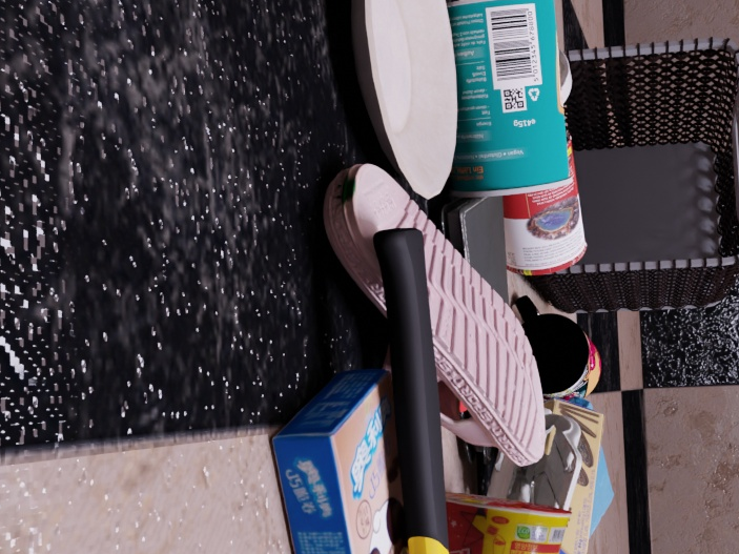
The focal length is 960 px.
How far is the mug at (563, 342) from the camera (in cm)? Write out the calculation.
Opposite edges: (527, 296), (561, 399)
Physical size ≈ 11.4 cm
Size in pixels = √((561 - 527)² + (399 - 296)²) = 108 px
Depth = focal length × physical size / size in pixels = 960 × 11.4 / 108 = 101.3 cm
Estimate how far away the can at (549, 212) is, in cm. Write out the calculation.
Opposite edges: (568, 136), (584, 254)
Physical size ≈ 11.3 cm
Size in pixels = √((584 - 568)² + (254 - 136)²) = 119 px
Depth = focal length × physical size / size in pixels = 960 × 11.3 / 119 = 91.2 cm
